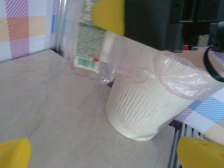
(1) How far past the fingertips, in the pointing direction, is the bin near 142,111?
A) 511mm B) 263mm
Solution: B
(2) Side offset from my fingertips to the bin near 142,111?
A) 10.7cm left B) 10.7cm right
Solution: B
